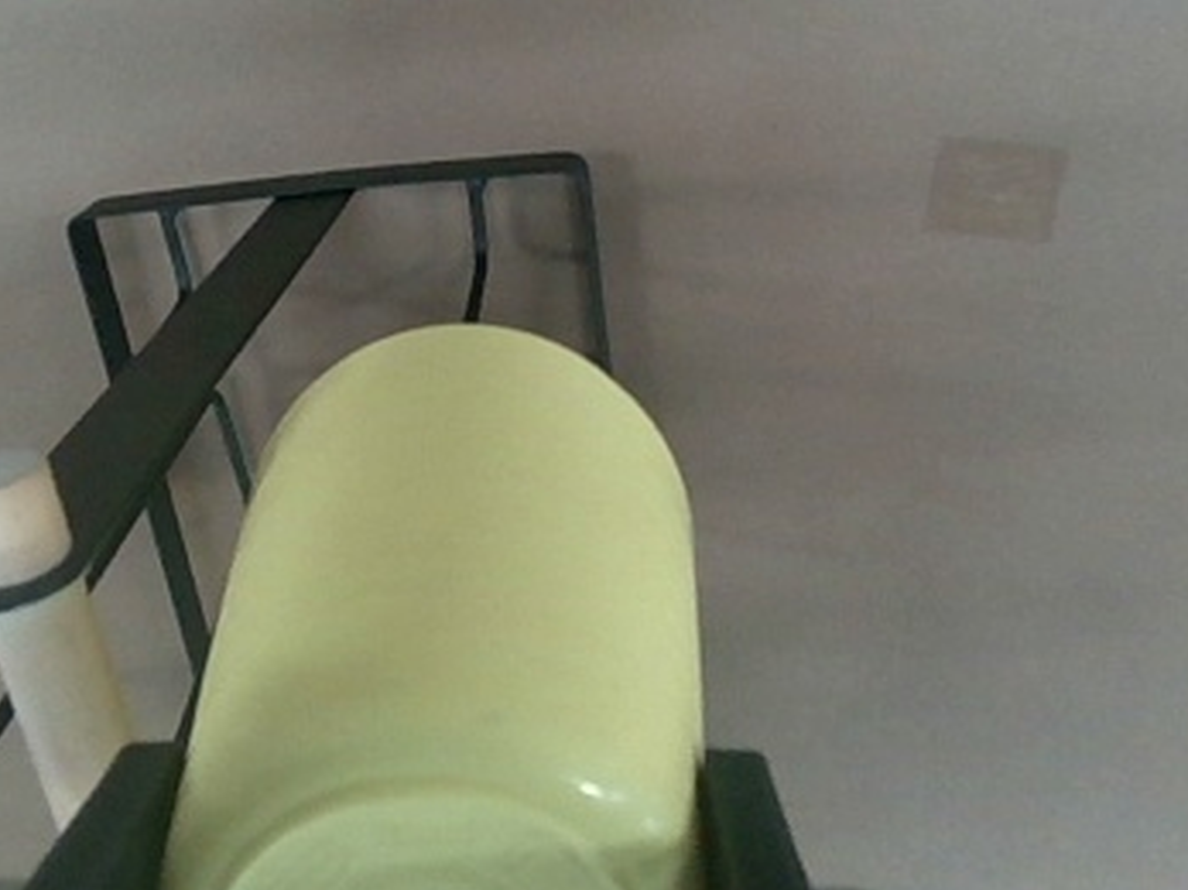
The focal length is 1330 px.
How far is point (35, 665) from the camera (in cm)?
17.4
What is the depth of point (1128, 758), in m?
0.37
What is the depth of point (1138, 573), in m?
0.35
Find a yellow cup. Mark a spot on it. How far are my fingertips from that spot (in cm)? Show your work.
Where the fingertips would meet: at (452, 812), depth: about 16.4 cm
Yellow cup: at (467, 672), depth: about 13.8 cm
Forward = object depth - fingertip depth = 13.8 - 16.4 = -2.6 cm
Right of the fingertips: about 0.3 cm
Down from the fingertips: about -2.4 cm
Total distance = sqrt(forward^2 + right^2 + down^2) = sqrt((-2.6)^2 + 0.3^2 + (-2.4)^2) = 3.6 cm
